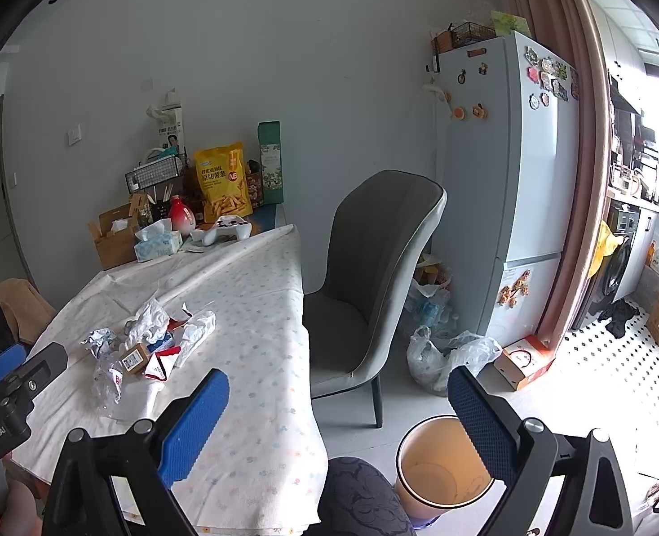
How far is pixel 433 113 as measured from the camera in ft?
3.55

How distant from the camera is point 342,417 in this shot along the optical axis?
3.237ft

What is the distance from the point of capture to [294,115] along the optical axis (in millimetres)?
1038

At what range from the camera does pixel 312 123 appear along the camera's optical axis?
3.485 ft

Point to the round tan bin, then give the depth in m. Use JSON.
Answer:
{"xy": [444, 469], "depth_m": 0.583}

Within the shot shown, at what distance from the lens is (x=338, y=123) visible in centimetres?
107.6

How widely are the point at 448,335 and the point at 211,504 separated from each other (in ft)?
3.74

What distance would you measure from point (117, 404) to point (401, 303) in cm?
58.6

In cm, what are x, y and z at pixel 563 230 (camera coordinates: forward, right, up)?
(86.5, 99.8, 18.6)

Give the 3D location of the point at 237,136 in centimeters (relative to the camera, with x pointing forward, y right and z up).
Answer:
(103.6, -39.1, 56.6)

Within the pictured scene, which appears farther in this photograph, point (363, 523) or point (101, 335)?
point (101, 335)

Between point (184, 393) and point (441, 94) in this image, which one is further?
point (441, 94)

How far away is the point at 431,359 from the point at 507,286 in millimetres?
429

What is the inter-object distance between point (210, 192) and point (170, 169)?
0.762 ft

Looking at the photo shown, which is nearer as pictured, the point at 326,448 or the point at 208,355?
the point at 208,355

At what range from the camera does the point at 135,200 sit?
2.243ft

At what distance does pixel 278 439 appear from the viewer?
24.4 cm

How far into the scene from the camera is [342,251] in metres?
0.93
